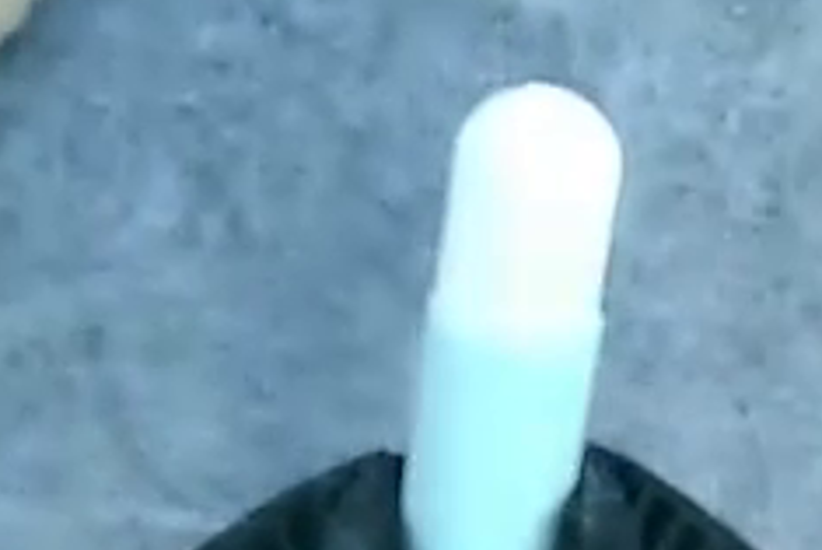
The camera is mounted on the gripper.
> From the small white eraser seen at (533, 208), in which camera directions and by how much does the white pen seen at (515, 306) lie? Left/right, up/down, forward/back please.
0.1 centimetres left; 0.7 centimetres down; 0.2 centimetres forward
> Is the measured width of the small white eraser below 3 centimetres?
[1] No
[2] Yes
2
